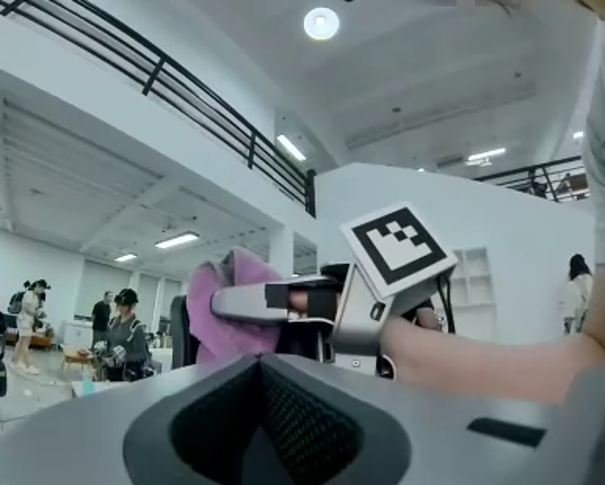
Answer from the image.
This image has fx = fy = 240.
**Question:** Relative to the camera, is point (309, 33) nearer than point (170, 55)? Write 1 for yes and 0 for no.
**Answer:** 0

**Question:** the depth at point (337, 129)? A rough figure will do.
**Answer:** Looks like 537 centimeters.

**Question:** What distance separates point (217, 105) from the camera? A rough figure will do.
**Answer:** It's 242 centimeters away.

